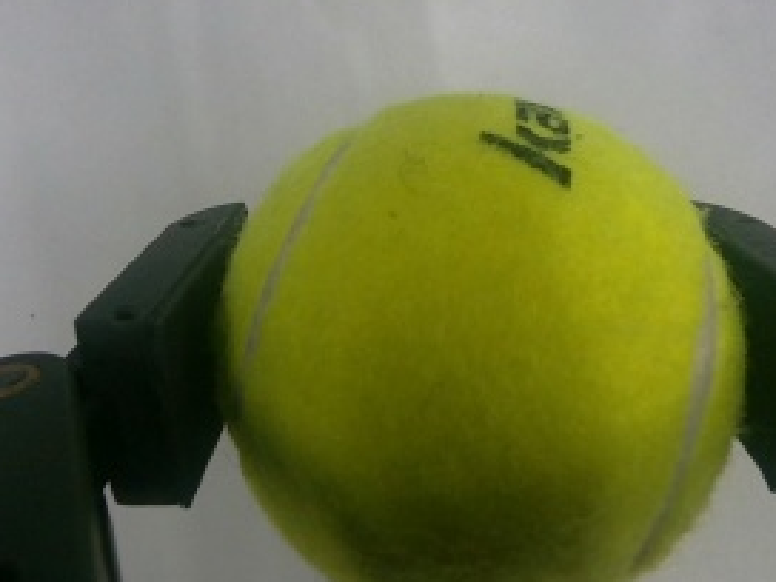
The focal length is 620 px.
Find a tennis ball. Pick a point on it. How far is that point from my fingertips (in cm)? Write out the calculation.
Where the fingertips would meet: pixel (464, 292), depth: about 11.2 cm
Tennis ball: pixel (480, 380), depth: about 6.2 cm
Ahead = object depth - fingertip depth = 6.2 - 11.2 = -5.0 cm
Right of the fingertips: about -0.2 cm
Down from the fingertips: about 0.6 cm
Total distance = sqrt(ahead^2 + right^2 + down^2) = sqrt((-5.0)^2 + (-0.2)^2 + 0.6^2) = 5.0 cm
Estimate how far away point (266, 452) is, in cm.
7.1
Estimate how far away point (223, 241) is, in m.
0.09
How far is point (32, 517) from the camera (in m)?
0.05
